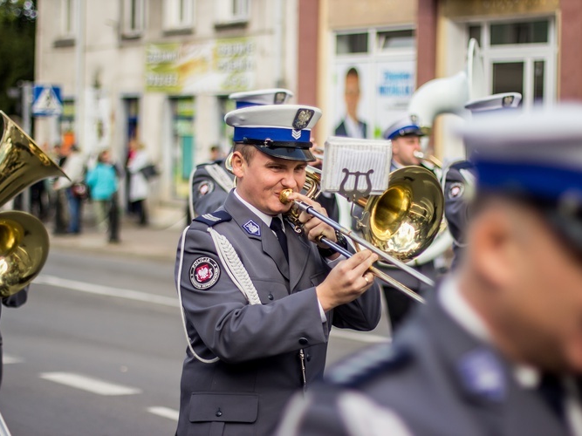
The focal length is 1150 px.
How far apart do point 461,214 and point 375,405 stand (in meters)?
5.34

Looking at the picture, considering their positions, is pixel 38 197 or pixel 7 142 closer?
pixel 7 142

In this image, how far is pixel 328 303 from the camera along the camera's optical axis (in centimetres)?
329

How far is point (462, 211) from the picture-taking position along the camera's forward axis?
22.0 ft

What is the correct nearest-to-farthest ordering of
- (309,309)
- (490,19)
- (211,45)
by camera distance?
(309,309) → (490,19) → (211,45)

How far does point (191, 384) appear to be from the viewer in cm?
350

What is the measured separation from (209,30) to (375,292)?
68.3 feet

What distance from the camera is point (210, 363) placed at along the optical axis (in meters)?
3.45

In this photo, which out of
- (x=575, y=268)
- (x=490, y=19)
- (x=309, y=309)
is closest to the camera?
(x=575, y=268)

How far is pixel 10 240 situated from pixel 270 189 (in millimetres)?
1303

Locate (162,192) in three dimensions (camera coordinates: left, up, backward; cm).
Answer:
(282, 57, -2520)

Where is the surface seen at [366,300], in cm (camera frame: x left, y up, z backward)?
(-24, -26, -368)

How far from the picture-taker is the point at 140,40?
85.3 ft

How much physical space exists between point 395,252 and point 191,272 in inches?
46.0

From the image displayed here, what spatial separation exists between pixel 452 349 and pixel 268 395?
78.1 inches

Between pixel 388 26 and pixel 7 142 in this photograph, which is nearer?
pixel 7 142

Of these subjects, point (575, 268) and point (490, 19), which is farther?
point (490, 19)

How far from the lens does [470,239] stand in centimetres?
147

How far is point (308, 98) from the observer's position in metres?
21.7

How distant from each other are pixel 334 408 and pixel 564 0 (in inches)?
653

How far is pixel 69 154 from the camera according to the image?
23.5m

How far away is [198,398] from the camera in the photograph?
3.45 m

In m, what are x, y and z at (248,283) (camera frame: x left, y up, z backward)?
(0.13, -0.20, -3.47)
